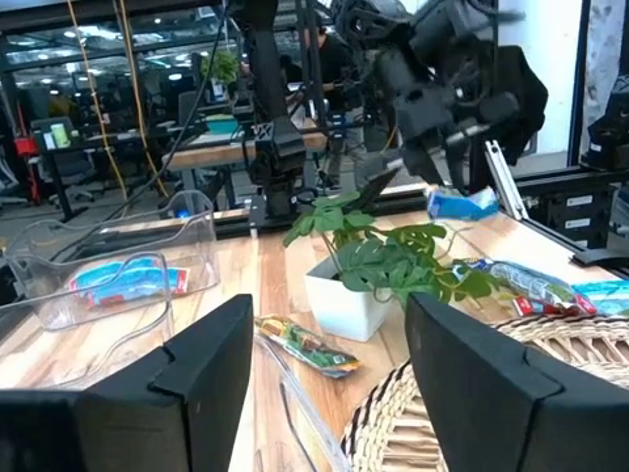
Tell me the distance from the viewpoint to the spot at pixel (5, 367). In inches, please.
17.3 in

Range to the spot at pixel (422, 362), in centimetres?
9.5 cm

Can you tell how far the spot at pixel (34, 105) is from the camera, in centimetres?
374.3 cm

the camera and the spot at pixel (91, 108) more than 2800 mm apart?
Yep

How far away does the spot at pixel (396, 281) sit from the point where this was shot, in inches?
13.6 in

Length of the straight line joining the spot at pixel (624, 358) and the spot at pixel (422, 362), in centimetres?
33.6 cm

